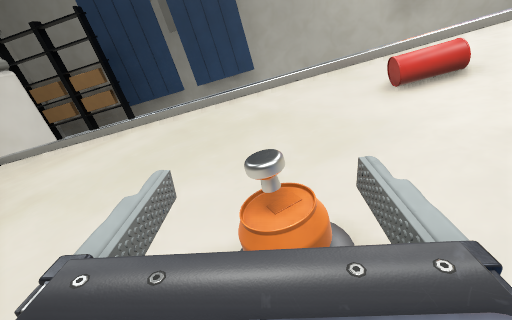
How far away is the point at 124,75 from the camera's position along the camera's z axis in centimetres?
633.1

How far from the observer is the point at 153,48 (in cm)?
606.3

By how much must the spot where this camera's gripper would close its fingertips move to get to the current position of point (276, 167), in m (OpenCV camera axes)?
(0.009, -0.006, 0.010)

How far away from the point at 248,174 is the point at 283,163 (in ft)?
0.080

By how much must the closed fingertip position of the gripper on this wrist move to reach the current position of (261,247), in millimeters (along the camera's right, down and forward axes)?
(-1, 47, 16)

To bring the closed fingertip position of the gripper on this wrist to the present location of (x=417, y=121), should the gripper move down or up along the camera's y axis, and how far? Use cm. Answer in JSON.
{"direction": "up", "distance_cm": 6.7}

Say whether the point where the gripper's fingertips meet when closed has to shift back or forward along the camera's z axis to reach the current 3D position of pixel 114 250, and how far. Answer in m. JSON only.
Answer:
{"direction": "back", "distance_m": 0.061}

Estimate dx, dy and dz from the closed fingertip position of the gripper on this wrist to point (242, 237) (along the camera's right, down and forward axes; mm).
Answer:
(-14, 45, 31)

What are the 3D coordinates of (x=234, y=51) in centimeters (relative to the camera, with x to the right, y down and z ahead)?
(-48.2, -243.0, 605.2)

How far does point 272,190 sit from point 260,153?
2.7 cm

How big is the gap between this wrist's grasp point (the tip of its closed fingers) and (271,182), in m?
0.023

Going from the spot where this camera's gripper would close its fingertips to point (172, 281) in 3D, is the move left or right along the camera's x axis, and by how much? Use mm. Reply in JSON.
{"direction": "left", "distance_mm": 26}

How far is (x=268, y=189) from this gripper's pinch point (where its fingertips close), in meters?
0.026

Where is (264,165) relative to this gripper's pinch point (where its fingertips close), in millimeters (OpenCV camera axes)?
(1, -7, 9)

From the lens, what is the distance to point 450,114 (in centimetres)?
38.6

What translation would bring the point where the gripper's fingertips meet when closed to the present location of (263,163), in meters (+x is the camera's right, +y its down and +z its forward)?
(0.000, -0.009, 0.010)

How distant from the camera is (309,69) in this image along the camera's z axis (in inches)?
35.09

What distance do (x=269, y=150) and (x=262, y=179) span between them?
2.1cm

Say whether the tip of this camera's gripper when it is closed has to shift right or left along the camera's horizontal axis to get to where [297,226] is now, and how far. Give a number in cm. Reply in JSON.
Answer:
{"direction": "right", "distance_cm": 2.2}

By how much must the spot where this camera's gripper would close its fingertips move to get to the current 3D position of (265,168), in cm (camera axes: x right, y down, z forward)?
(0.2, -0.5, 0.8)
